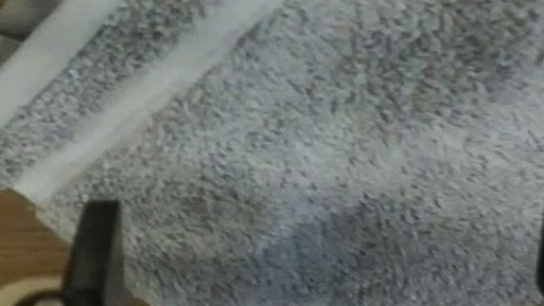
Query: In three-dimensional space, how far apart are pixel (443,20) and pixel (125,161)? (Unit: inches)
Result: From pixel (443,20) to pixel (125,161) it is 4 in.
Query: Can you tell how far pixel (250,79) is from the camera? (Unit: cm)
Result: The distance from the camera to pixel (250,79) is 21 cm.
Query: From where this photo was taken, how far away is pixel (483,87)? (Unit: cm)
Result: Pixel (483,87) has a depth from the camera of 21 cm.
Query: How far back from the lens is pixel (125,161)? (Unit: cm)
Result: The camera sees pixel (125,161) at a depth of 22 cm.
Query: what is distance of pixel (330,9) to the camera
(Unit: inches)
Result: Pixel (330,9) appears at a camera distance of 8 in.
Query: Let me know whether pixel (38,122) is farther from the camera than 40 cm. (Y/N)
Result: N
